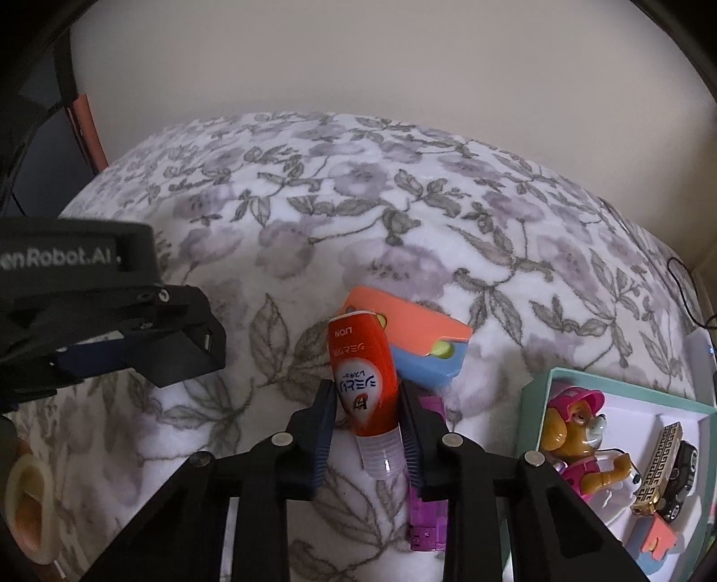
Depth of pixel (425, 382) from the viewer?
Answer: around 0.131 meters
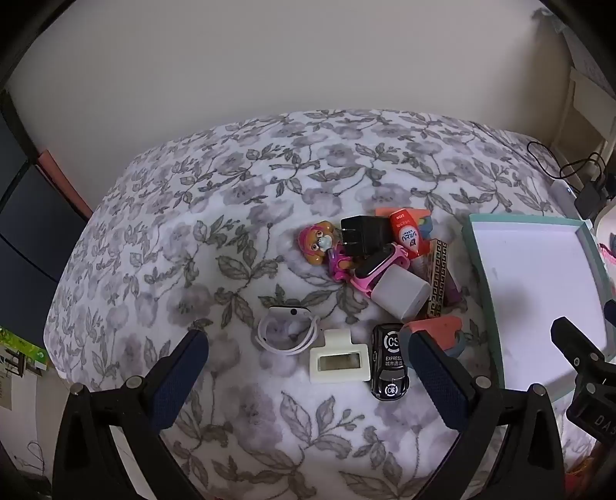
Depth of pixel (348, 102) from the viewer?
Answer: around 0.434 meters
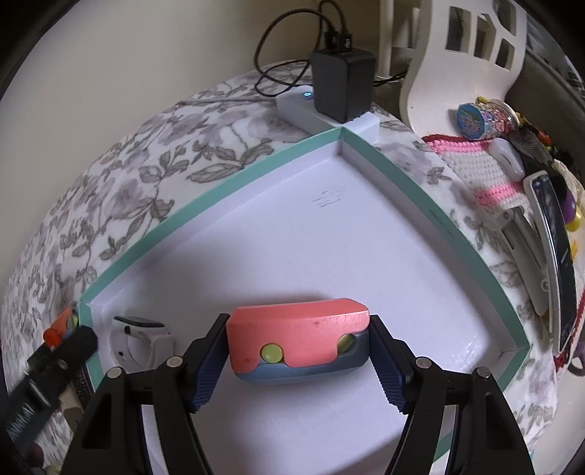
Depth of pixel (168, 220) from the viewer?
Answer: around 0.146 meters
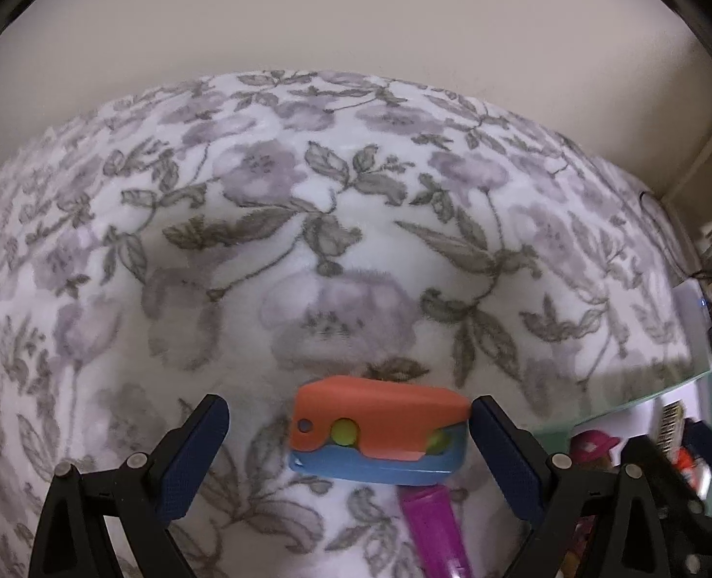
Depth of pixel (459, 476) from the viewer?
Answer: around 0.108 meters
